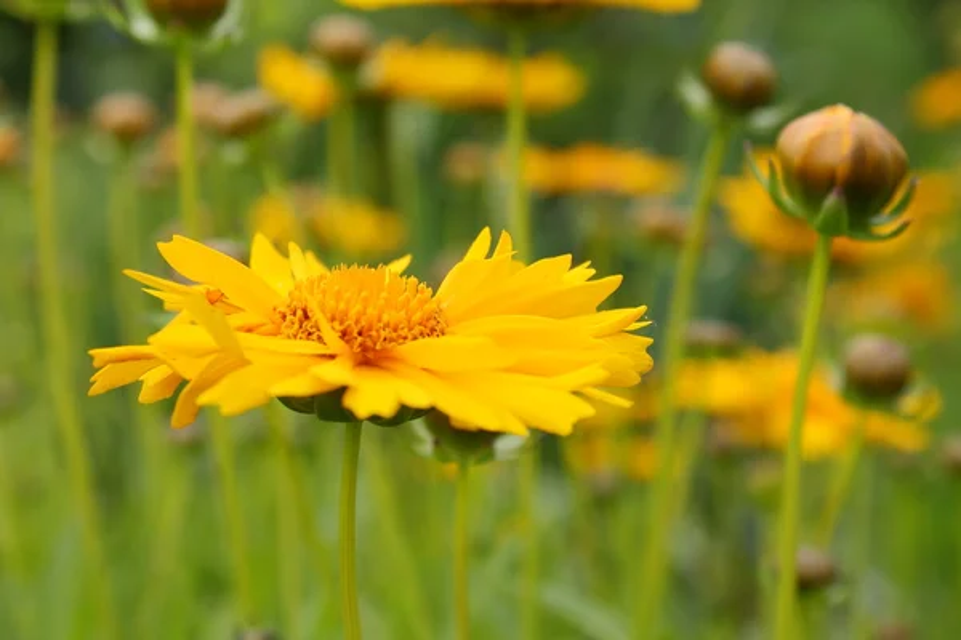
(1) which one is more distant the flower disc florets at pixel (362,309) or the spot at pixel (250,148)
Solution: The spot at pixel (250,148).
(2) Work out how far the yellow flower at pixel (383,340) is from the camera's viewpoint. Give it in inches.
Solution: 6.6 in.
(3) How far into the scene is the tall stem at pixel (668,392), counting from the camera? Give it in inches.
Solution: 9.6 in.
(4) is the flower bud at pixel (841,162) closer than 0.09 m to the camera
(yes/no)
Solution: No.
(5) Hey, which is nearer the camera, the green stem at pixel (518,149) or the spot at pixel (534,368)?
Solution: The spot at pixel (534,368).
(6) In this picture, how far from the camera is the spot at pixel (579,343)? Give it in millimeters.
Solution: 161 mm.
